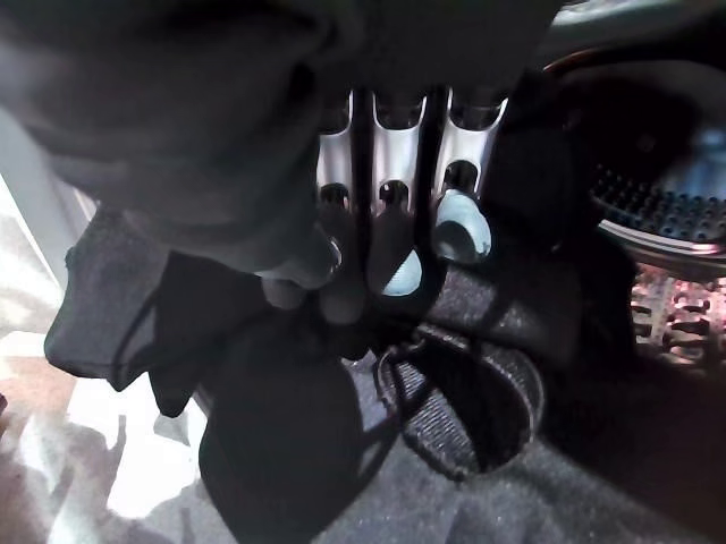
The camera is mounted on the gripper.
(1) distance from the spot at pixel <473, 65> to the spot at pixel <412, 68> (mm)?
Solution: Around 11 mm, point to point.
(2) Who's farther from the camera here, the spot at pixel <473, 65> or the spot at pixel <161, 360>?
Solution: It's the spot at pixel <161, 360>.
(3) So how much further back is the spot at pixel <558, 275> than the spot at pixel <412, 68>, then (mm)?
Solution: 38 mm more distance.
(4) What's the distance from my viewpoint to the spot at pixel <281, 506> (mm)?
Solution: Looks like 118 mm.
